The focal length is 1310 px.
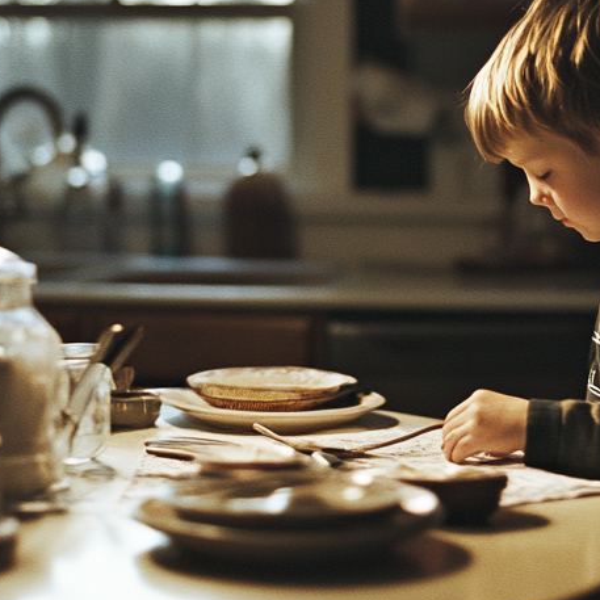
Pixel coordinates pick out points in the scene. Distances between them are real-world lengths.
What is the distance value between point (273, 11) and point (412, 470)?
2.46m

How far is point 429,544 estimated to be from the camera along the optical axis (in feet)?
3.15

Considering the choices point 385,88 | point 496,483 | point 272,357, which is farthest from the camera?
point 385,88

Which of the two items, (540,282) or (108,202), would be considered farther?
(108,202)

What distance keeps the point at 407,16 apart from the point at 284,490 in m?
2.14

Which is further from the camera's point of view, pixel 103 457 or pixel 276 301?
pixel 276 301

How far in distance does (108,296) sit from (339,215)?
82 cm

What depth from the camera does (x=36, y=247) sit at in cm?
343

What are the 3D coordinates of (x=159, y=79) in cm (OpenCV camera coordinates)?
(-37, -58, 348)

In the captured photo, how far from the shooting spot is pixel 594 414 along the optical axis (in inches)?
44.6

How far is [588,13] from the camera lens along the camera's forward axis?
1210 millimetres

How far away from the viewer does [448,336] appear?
2559 mm

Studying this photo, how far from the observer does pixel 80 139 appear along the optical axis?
3.24m

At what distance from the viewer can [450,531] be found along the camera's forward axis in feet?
3.28

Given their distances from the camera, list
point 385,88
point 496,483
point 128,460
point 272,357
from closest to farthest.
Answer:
1. point 496,483
2. point 128,460
3. point 272,357
4. point 385,88

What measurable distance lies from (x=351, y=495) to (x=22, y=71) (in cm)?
280

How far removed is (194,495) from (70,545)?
0.31 ft

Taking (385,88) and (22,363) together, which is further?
(385,88)

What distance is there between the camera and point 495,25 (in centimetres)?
293

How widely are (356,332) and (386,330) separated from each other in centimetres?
6

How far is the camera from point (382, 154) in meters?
3.35

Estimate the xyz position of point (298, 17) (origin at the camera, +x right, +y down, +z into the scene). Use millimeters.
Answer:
(-4, -733, 3389)

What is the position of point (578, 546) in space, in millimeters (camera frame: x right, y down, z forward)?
(200, 177, 942)
